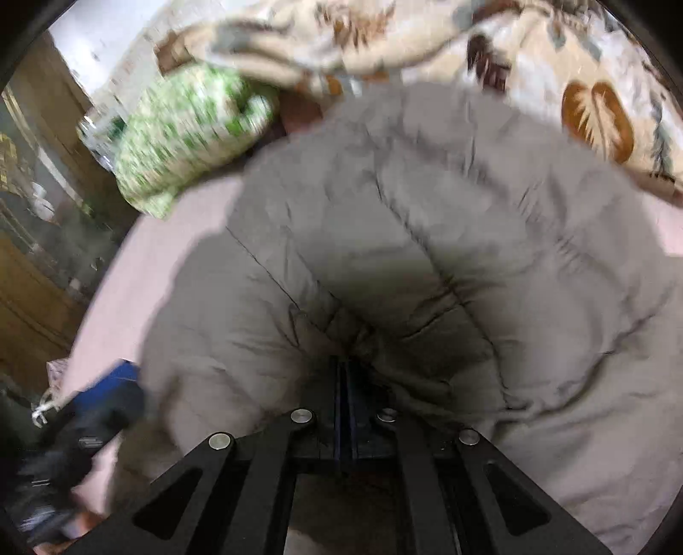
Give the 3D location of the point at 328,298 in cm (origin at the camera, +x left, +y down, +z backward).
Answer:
(0.4, 0.2, -13.0)

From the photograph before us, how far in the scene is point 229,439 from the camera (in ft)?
0.21

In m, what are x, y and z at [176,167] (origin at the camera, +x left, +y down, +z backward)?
(0.295, -0.234, -0.374)

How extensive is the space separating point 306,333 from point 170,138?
0.41 m

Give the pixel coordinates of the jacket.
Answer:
[427,222]

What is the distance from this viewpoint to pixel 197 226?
1.263 feet

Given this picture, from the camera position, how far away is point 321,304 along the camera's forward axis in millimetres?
130

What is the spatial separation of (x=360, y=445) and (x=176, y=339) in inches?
6.05

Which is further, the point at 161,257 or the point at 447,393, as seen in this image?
the point at 161,257

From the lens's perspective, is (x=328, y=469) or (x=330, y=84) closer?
(x=328, y=469)

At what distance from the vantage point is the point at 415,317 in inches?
4.05

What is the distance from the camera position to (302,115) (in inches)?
12.85

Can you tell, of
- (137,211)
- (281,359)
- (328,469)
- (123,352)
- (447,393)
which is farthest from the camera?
(137,211)

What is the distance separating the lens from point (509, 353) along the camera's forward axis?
8.1 centimetres

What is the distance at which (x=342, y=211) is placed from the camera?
126 millimetres

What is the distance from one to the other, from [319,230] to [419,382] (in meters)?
0.09

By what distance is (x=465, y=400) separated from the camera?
8.7 cm

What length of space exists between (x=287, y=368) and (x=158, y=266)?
38.8 cm
